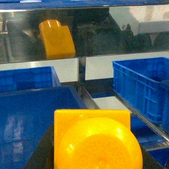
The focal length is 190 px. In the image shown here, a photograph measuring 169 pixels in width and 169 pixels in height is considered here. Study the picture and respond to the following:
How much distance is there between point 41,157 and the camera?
0.067 m

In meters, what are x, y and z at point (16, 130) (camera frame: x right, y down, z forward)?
(-0.217, 0.147, 0.578)

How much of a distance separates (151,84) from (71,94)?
1.031ft

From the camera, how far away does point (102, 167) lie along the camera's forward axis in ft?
0.207

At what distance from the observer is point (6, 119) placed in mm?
557

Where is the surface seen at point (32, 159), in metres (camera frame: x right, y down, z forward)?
(-0.019, 0.028, 0.067)

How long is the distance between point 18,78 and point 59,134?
92.9 cm

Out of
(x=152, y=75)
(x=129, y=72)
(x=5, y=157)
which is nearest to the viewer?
(x=5, y=157)

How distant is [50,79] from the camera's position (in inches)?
38.38

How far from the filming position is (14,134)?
22.81 inches

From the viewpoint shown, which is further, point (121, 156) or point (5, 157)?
point (5, 157)

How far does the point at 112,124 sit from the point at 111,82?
101.4cm

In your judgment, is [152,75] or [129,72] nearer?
[129,72]

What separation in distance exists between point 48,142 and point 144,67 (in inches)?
42.68

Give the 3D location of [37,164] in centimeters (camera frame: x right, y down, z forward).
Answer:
(-1.7, 2.8, 6.5)

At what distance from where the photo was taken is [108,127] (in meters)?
0.066

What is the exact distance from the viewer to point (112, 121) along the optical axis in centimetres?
6.9

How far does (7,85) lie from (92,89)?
452 millimetres

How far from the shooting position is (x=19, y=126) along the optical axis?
1.893 feet

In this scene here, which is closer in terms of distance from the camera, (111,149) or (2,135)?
(111,149)

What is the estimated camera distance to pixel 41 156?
67mm

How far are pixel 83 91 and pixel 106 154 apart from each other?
2.904 feet

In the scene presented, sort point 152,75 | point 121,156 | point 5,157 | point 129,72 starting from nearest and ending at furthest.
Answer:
1. point 121,156
2. point 5,157
3. point 129,72
4. point 152,75
